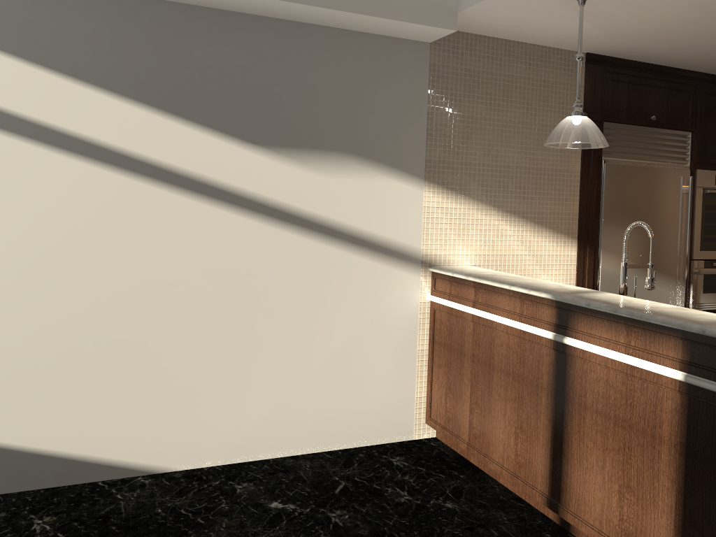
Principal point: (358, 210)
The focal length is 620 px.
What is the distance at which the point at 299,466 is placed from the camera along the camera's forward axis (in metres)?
3.42

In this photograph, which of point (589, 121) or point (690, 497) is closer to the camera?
point (690, 497)

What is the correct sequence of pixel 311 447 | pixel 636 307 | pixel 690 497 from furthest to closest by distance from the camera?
pixel 311 447 > pixel 636 307 > pixel 690 497

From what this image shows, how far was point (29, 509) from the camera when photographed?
2.85 metres

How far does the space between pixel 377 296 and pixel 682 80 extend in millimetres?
2980

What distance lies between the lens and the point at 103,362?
3.15 meters

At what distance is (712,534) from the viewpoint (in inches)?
83.6

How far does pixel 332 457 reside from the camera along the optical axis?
3560 mm

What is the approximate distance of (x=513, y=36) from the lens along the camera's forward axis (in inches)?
157

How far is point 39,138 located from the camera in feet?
9.86

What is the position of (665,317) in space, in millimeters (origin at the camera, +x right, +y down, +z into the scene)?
(1148, 402, 2306)

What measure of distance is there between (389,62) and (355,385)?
1.96 m

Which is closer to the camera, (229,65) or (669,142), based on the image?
(229,65)

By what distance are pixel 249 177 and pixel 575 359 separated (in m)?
1.90

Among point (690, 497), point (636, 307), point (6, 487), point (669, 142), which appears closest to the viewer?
point (690, 497)

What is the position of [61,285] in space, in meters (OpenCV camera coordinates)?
(-1.47, 0.37, 3.06)

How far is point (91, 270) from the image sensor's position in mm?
3112

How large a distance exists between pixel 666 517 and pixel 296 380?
1.97 meters

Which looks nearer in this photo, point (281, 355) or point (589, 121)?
point (589, 121)

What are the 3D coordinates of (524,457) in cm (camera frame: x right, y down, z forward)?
(82, 122, 303)

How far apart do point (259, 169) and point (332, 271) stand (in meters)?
0.73

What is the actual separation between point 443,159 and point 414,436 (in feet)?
5.76

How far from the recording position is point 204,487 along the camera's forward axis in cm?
313
